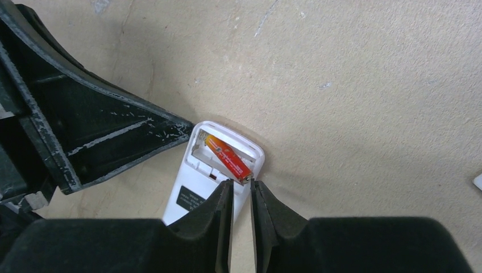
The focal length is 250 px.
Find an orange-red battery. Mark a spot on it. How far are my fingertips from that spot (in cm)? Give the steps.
Where the fingertips would meet: at (242, 183), depth ≈ 14.8 cm
Orange-red battery: at (220, 148), depth ≈ 16.6 cm
Ahead = object depth - fingertip depth = 16.6 - 14.8 = 1.8 cm
Right of the fingertips ≈ -1.5 cm
Down from the fingertips ≈ -2.1 cm
Total distance = √(ahead² + right² + down²) = √(1.8² + (-1.5)² + (-2.1)²) = 3.1 cm
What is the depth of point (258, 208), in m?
0.109
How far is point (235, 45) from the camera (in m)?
0.167
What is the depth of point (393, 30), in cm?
13.3
